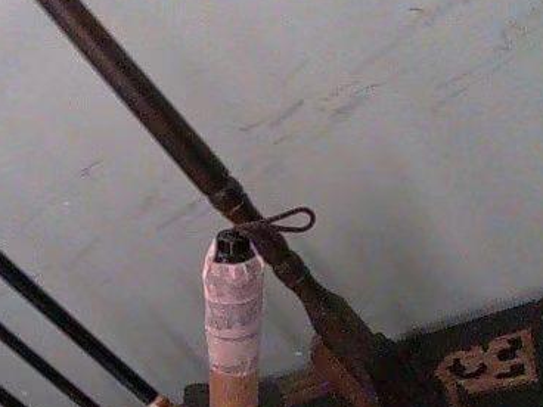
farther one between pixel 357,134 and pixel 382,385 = Pixel 357,134
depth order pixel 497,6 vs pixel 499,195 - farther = Pixel 499,195
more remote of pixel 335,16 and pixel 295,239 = Pixel 295,239
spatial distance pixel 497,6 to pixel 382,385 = 176 millimetres
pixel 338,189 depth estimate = 347 millimetres
